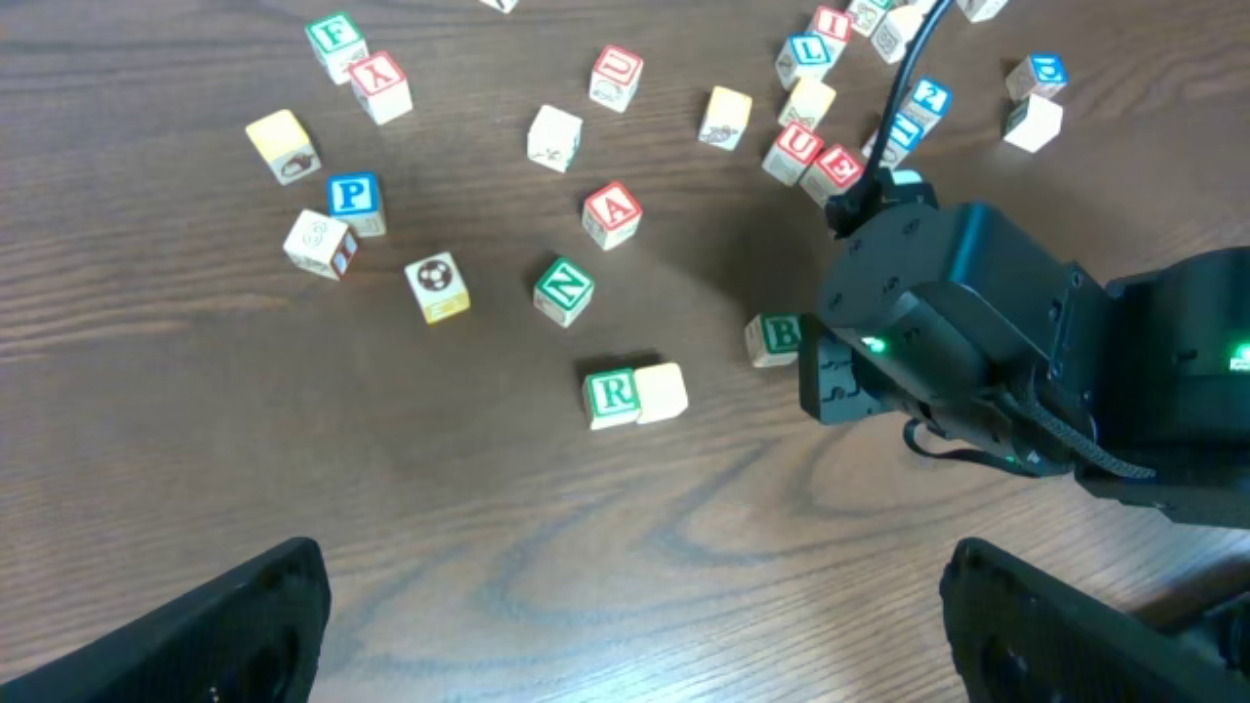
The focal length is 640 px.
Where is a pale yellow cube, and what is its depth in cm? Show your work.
Position in the image: (657, 379)
Endpoints: (653, 366), (664, 419)
Apparent size = sqrt((664 - 653)**2 + (419 - 366)**2) = 54 px
True size ~ 3.4 cm
Depth = focal length * true size / apparent size = 640 * 3.4 / 54 = 40.3 cm
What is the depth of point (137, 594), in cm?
34.3
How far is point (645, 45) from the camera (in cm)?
51.8
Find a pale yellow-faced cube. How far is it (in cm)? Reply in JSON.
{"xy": [727, 118], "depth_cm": 47.2}
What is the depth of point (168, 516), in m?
0.357
